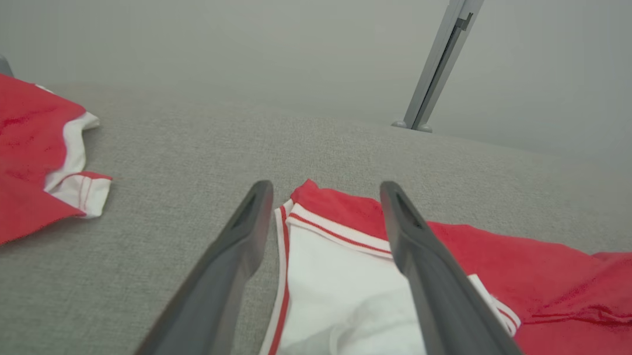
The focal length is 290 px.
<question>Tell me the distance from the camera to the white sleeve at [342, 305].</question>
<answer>17 cm.</answer>
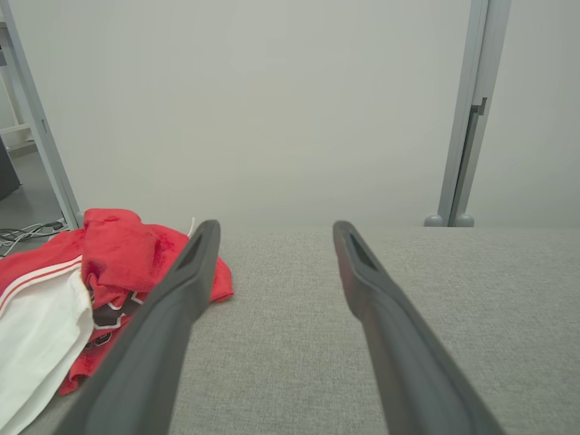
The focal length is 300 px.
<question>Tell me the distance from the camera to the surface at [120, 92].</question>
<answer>67 cm.</answer>
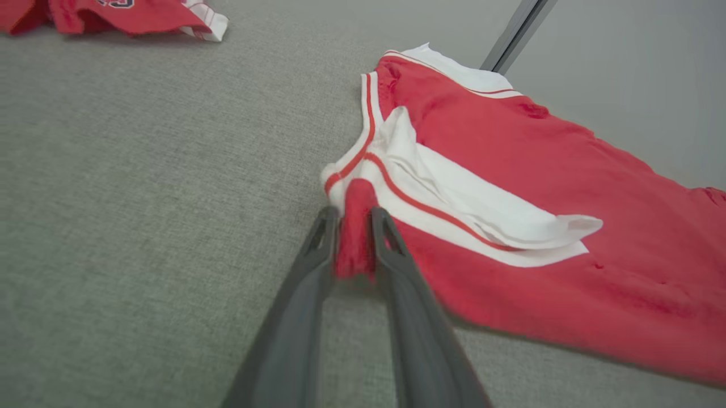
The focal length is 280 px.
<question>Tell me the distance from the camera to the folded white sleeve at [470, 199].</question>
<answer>15 cm.</answer>
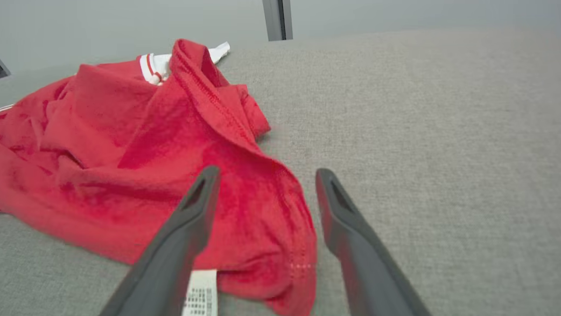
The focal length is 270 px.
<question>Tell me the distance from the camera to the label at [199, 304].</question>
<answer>13 cm.</answer>
